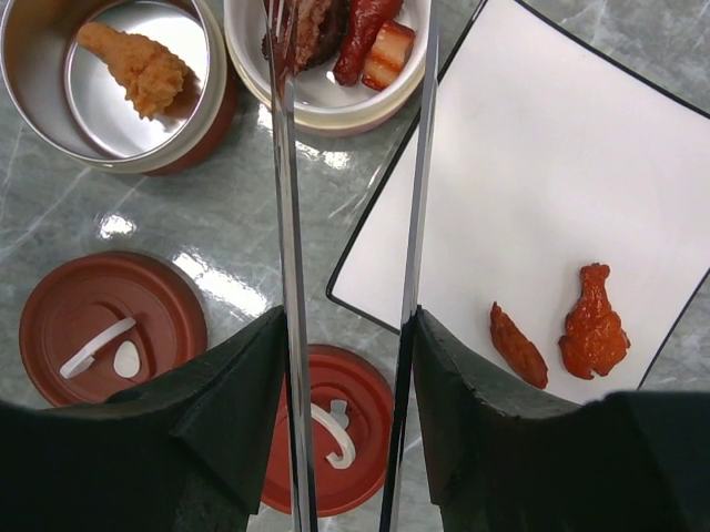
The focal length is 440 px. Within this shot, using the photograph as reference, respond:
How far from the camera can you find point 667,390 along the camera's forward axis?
307 mm

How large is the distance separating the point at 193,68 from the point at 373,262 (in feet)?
0.533

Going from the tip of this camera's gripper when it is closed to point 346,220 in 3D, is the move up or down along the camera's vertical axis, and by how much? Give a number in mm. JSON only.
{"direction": "up", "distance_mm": 47}

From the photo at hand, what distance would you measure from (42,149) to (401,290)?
252 mm

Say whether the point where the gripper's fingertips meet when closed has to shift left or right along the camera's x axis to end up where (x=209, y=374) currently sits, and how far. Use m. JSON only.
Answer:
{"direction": "left", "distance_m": 0.026}

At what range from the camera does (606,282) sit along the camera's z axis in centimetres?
28.6

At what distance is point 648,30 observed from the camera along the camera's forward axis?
0.924ft

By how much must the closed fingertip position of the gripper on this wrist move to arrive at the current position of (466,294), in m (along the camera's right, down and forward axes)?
(0.072, 0.001, 0.134)

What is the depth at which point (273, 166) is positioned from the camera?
284mm

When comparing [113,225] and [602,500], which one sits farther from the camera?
[113,225]

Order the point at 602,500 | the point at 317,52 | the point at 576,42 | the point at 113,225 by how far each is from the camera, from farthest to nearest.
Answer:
the point at 113,225 → the point at 576,42 → the point at 317,52 → the point at 602,500

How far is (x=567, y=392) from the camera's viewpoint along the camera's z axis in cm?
28.7

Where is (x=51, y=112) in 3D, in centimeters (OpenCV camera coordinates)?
(-18.1, -8.8, 25.0)

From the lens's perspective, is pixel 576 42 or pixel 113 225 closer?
pixel 576 42

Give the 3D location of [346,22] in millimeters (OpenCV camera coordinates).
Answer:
(-10, -140, 251)

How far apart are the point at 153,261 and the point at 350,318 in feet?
0.445

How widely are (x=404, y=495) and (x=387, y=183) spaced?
0.221 metres

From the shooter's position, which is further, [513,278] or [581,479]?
[513,278]

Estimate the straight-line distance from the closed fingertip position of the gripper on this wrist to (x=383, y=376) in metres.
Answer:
0.166

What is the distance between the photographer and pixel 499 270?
0.284 meters

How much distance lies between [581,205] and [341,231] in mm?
158

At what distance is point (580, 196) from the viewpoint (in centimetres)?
28.0

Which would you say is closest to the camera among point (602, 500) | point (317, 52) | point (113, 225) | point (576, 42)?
point (602, 500)

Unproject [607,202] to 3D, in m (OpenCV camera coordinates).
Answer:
(0.158, -0.040, 0.281)

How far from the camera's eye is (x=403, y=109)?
0.281m

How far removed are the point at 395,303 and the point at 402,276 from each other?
0.017m

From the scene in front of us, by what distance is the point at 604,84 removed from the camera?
0.271 m
